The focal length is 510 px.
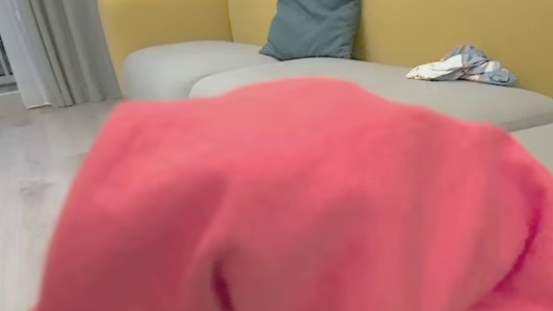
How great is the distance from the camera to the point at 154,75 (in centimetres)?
225.0

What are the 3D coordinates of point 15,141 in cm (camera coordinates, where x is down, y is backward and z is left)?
(-5.1, -282.5, 128.4)

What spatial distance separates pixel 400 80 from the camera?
1.208 metres

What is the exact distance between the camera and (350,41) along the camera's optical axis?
1.815 m

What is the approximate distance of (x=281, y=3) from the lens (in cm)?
203.6

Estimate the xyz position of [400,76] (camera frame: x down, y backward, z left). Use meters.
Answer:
(-0.189, -1.258, -0.301)

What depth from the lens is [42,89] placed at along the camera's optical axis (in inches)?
148.16

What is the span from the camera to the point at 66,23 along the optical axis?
3703mm

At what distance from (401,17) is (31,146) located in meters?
1.919

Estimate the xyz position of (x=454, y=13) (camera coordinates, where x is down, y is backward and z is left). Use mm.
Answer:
(-381, -1399, -479)

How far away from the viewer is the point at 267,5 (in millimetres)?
2512

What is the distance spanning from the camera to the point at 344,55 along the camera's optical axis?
1785 mm

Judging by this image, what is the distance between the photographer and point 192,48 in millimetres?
2452
